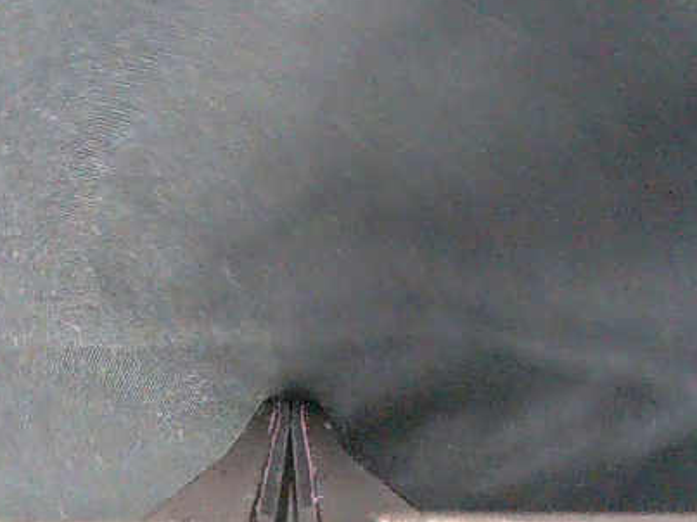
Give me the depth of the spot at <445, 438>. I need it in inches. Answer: Its depth is about 5.4 inches.
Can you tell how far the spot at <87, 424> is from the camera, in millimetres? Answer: 145 millimetres, roughly.
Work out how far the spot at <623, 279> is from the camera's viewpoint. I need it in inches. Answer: About 5.0 inches.
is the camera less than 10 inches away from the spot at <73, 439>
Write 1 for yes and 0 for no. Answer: 1
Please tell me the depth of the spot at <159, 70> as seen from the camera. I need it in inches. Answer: It's about 4.3 inches away.
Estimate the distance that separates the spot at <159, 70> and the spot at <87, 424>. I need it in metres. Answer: I get 0.080 metres.
